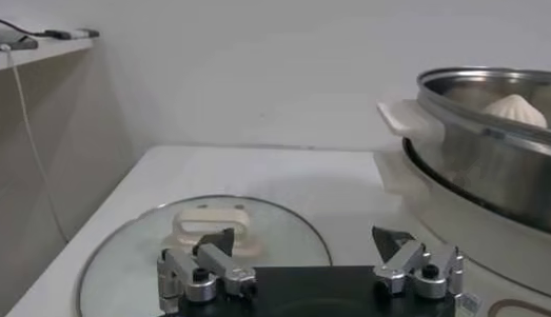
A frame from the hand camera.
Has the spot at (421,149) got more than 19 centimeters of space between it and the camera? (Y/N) Y
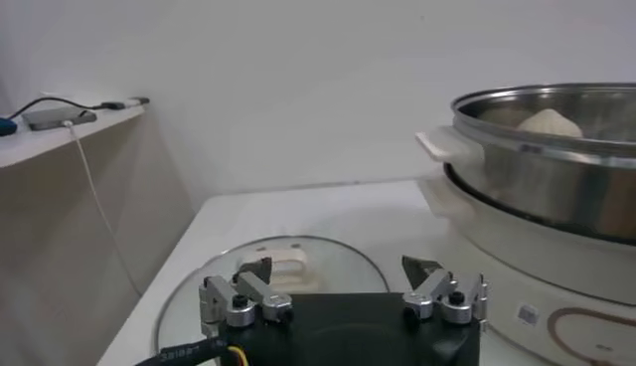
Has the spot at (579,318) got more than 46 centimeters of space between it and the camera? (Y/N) N
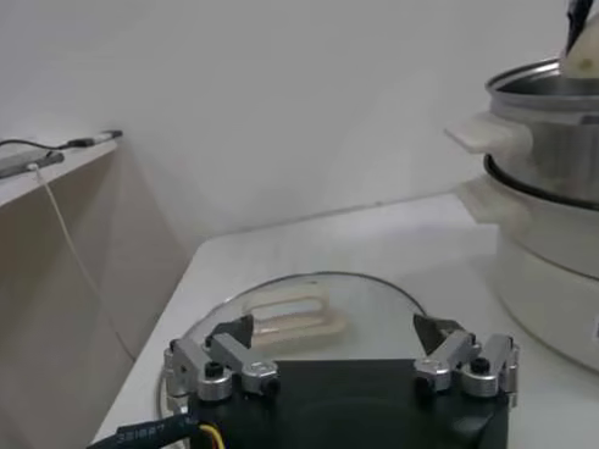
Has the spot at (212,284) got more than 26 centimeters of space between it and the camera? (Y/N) Y
